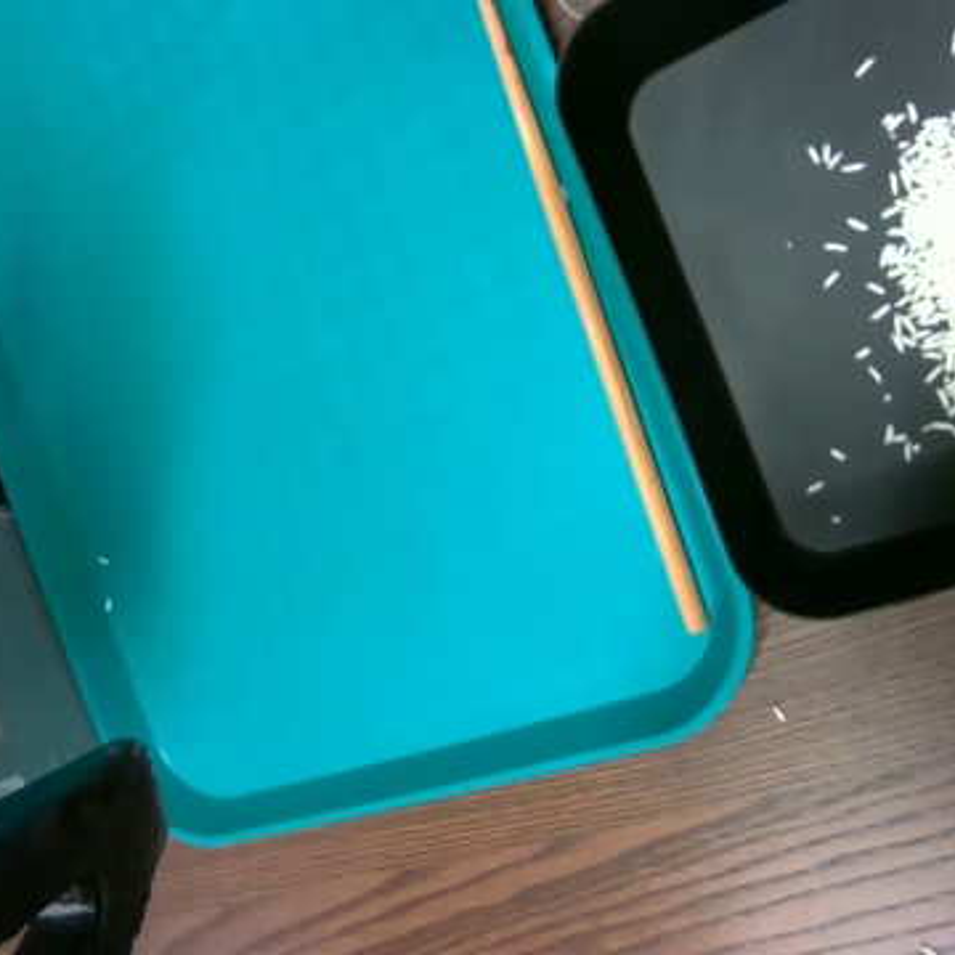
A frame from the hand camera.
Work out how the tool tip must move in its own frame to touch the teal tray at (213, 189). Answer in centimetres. Move 14.3cm to the left, 3.3cm up and 28.3cm forward.
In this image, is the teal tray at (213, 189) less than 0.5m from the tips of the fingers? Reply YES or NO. YES
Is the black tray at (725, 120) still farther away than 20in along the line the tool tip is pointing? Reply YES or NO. NO
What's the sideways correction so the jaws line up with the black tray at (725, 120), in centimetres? Close to 4.8cm to the right.
